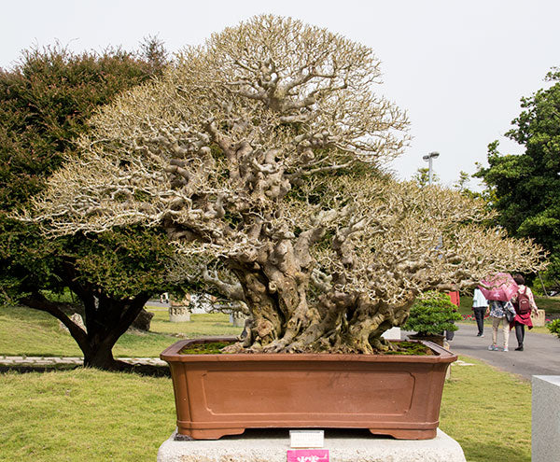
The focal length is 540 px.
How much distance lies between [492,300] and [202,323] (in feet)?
44.9

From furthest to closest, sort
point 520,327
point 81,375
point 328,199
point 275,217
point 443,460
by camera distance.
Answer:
1. point 520,327
2. point 81,375
3. point 328,199
4. point 275,217
5. point 443,460

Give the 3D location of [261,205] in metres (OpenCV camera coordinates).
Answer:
(-0.15, -0.21, 4.50)

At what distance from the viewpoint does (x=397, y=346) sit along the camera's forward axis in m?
4.48

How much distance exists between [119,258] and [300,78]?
14.0 ft

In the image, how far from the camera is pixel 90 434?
5398 millimetres

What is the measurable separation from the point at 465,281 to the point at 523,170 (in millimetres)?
21871

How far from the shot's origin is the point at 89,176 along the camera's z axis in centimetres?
496

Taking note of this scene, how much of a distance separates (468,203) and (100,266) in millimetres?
4952

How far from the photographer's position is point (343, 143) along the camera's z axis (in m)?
4.88

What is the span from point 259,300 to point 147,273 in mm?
3484

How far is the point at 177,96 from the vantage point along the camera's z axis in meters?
5.25

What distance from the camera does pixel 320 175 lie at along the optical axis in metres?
7.51

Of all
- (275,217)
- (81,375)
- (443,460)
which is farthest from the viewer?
(81,375)

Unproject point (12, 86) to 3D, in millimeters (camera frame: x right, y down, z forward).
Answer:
(-4161, -2251, 8383)

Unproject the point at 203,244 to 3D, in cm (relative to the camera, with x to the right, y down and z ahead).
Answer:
(-58, 10, 412)

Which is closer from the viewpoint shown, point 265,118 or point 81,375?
point 265,118

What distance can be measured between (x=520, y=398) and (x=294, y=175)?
496 cm

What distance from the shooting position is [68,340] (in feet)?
47.8

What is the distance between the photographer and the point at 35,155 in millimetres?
7789

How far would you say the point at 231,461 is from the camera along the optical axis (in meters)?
3.67

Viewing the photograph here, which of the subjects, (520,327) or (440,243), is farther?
(520,327)

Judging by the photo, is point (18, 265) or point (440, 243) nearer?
point (440, 243)
